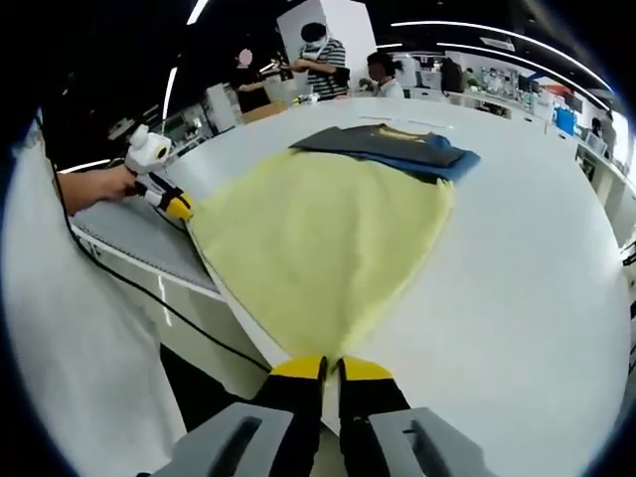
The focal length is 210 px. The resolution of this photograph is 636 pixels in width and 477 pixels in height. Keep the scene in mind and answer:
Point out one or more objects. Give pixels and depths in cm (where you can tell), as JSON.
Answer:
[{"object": "black cable", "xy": [174, 311]}, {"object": "folded dark clothes", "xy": [393, 149], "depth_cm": 29.2}, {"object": "yellow garment", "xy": [323, 234], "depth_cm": 19.1}]

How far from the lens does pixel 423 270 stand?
141mm

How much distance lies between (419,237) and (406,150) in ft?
0.646

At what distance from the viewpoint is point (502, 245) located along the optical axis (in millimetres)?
136

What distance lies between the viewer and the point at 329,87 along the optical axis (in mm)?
1280

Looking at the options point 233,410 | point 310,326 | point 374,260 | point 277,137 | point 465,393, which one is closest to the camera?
point 233,410

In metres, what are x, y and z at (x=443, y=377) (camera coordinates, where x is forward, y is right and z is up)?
(0.089, 0.065, -0.067)

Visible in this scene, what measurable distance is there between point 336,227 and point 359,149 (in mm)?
195

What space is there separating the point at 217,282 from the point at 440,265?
194mm

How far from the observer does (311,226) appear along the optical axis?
203 mm

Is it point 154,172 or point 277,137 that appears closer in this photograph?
point 154,172

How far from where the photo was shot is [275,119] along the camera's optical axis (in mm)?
933

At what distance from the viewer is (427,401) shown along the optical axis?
82 mm

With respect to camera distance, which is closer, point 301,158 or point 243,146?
point 301,158

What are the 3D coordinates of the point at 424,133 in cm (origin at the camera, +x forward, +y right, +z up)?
(36.2, 21.3, 26.5)

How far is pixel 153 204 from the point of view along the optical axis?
0.842ft

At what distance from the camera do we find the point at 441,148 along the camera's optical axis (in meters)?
0.276

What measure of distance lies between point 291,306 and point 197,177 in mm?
555
